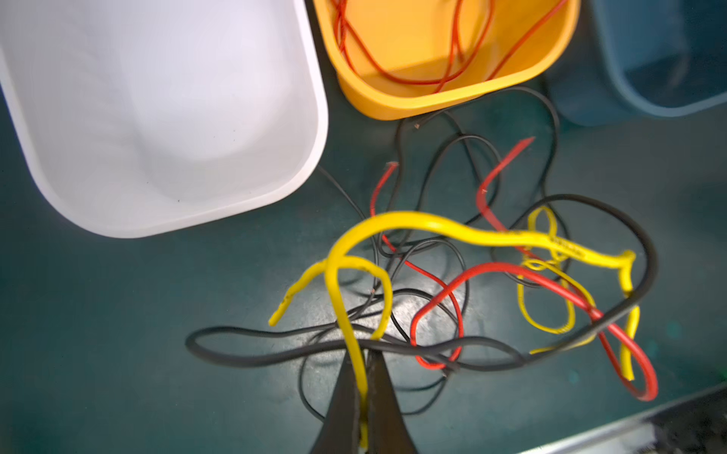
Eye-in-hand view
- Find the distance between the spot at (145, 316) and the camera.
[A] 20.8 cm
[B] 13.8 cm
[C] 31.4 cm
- A
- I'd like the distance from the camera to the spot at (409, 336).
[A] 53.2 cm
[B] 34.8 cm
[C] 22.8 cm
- C
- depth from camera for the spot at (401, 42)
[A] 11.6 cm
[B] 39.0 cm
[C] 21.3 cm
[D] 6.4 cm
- C
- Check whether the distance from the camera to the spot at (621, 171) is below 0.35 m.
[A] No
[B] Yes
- B
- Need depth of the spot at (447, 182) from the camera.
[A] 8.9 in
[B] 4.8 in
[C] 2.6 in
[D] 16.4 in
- A
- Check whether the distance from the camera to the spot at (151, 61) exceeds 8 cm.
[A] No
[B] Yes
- B
